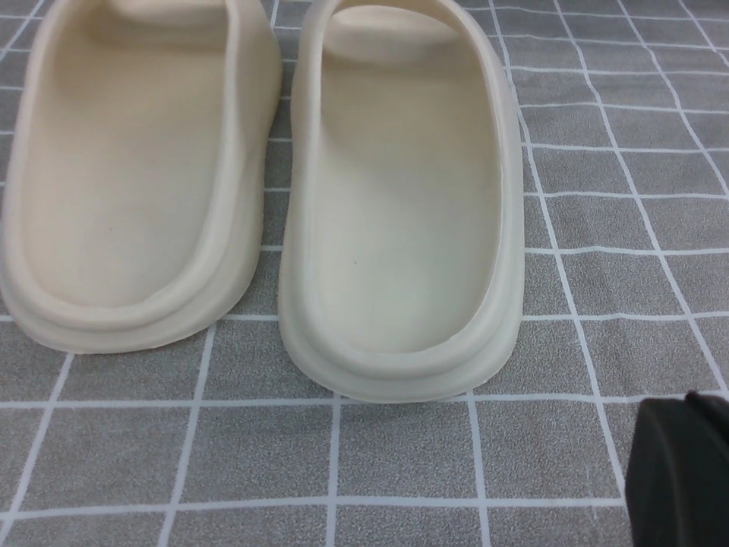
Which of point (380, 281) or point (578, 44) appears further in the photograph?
point (578, 44)

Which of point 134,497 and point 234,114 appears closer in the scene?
point 134,497

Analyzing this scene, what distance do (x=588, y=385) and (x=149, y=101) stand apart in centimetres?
23.3

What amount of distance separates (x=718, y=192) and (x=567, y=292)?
0.117 metres

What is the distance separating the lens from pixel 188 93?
335 mm

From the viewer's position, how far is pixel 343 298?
25.3 centimetres

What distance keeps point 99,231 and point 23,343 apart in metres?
0.051

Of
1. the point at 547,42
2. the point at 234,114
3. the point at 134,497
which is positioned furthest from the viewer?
the point at 547,42

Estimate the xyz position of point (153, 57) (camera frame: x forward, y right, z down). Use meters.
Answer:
(0.335, -0.099, -0.102)

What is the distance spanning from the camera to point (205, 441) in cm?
22.9

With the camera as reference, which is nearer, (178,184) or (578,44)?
(178,184)

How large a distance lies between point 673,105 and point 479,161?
0.167 meters

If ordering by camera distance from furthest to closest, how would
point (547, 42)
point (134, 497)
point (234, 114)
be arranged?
point (547, 42)
point (234, 114)
point (134, 497)

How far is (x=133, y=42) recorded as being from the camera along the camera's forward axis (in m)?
0.328

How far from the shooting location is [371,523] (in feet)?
0.691

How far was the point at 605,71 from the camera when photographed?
0.414m

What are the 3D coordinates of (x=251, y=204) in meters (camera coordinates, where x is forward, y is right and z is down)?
(0.276, -0.044, -0.027)

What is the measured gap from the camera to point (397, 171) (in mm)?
305

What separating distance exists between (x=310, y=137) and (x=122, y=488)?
0.464ft

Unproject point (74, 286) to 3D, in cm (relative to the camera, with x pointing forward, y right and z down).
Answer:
(25.9, -10.5, 0.5)

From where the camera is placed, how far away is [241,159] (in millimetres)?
274

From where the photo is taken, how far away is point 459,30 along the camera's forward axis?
288 mm

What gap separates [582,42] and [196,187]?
0.919 ft
